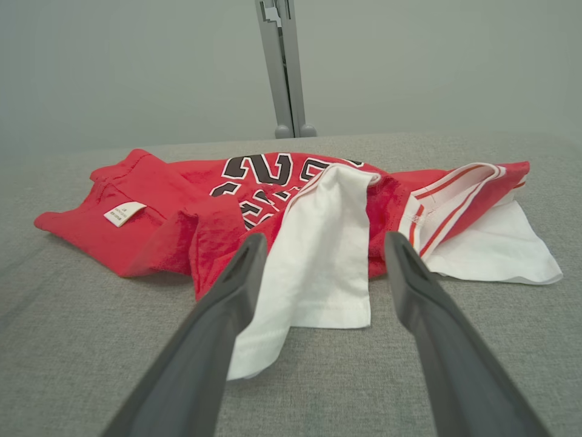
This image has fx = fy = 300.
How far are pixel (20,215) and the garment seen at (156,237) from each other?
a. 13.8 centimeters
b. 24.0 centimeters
b

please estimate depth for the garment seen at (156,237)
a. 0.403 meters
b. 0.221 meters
b

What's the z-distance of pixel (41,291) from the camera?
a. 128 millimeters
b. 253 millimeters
b

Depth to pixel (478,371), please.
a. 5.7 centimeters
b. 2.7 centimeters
a

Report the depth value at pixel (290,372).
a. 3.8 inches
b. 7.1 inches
b

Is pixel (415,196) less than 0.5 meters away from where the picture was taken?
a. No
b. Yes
b

